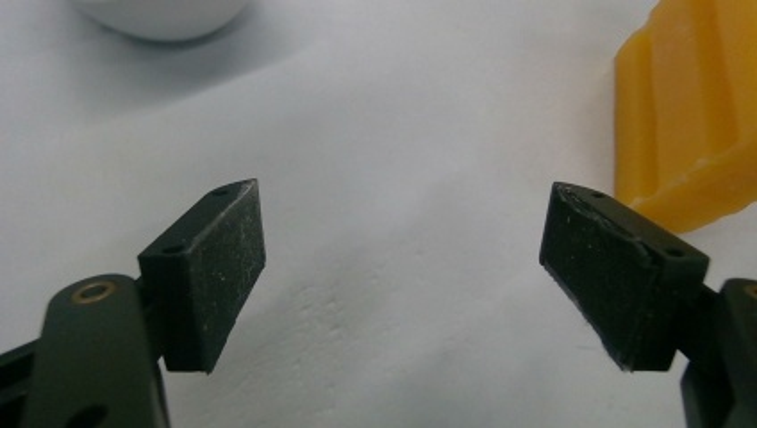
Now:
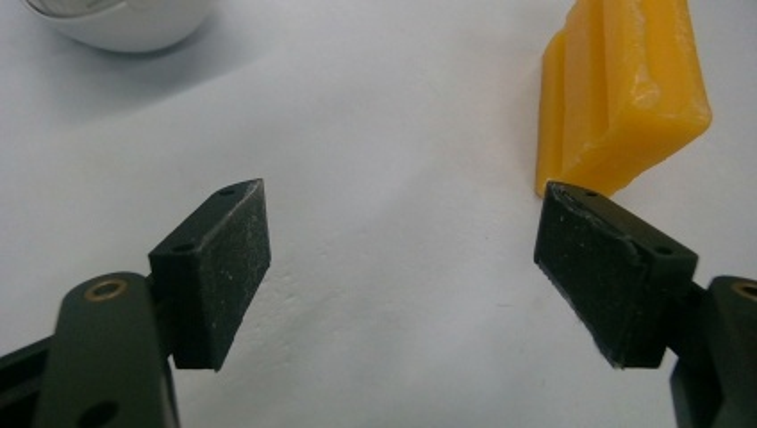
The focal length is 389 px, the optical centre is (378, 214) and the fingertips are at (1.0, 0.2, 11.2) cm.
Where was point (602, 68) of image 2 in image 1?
[718, 69]
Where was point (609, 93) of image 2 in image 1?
[737, 98]
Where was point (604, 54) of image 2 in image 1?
[719, 52]
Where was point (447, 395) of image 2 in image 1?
out of view
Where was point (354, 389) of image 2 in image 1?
out of view
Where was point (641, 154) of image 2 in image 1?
out of view
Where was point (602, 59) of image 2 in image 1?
[717, 58]
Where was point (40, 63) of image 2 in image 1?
[64, 50]
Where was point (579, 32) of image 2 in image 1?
[674, 29]
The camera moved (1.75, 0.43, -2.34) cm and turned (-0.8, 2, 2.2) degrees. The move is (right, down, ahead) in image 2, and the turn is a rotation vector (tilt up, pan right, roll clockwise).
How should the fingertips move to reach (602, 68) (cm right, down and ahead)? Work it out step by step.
Same point in image 1: (718, 69)
Lens distortion: small
Without the rotation = (718, 69) rotated by (0.8, -2, -2.2) degrees = (691, 55)
Disparity in x = 691 - 602 = 89 px
Pixels from centre = 691 - 378 = 313 px
Depth = (focal length * move right - pixels from centre * move ahead) / disparity = (389 * 1.75 - 313 * (-2.34)) / 89 = (680.75 - (-732.42)) / 89 = 1413.17 / 89 = 15.9 cm
Right of the camera = (x - centre x) * depth / focal length = (602 - 378) * 15.9 / 389 = 9.2 cm
Down from the camera = (y - centre y) * depth / focal length = (68 - 214) * 15.9 / 389 = -6.0 cm
From the fingertips = (right, down, depth) - fingertips = (9.2, -6.0, 15.9) - (1.0, 0.2, 11.2) = (8.2, -6.2, 4.7) cm
Would the fingertips close on that exact spot? no
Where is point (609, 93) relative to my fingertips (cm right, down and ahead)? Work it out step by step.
Same point in image 1: (737, 98)
Lens distortion: small
Without the rotation = (737, 98) rotated by (0.8, -2, -2.2) degrees = (710, 83)
Disparity in x = 710 - 609 = 101 px
Pixels from centre = 710 - 378 = 332 px
Depth = (focal length * move right - pixels from centre * move ahead) / disparity = (389 * 1.75 - 332 * (-2.34)) / 101 = (680.75 - (-776.88)) / 101 = 1457.63 / 101 = 14.4 cm
Right of the camera = (x - centre x) * depth / focal length = (609 - 378) * 14.4 / 389 = 8.6 cm
Down from the camera = (y - centre y) * depth / focal length = (93 - 214) * 14.4 / 389 = -4.5 cm
From the fingertips = (right, down, depth) - fingertips = (8.6, -4.5, 14.4) - (1.0, 0.2, 11.2) = (7.6, -4.7, 3.2) cm
Would the fingertips close on that exact spot? no
